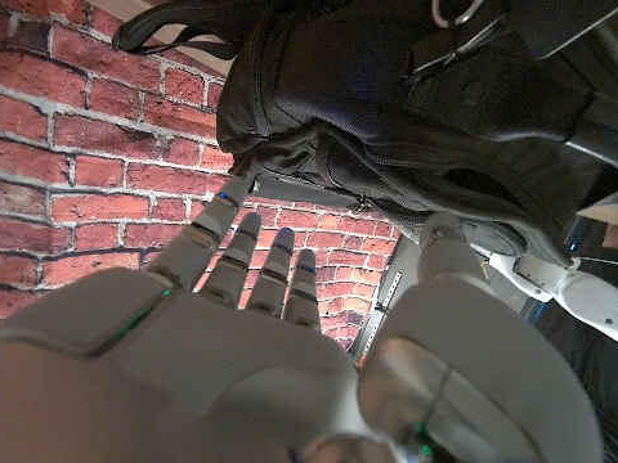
Q: From where this photo was taken, how far away is the backpack near (424, 117)?
A: Approximately 16.7 cm
Q: what is distance of the surface at (314, 54) to the camera
A: Approximately 20.1 cm
Q: Where along the depth axis is the surface at (332, 329), counting from the camera?
A: Approximately 130.2 cm
Q: depth from camera for the surface at (240, 167)
A: Approximately 41.5 cm
Q: Find the distance between the surface at (529, 100) and the backpack near (424, 117).
A: Approximately 5.1 cm
Q: What distance separates the surface at (529, 100) from the camera?
A: Approximately 15.4 cm
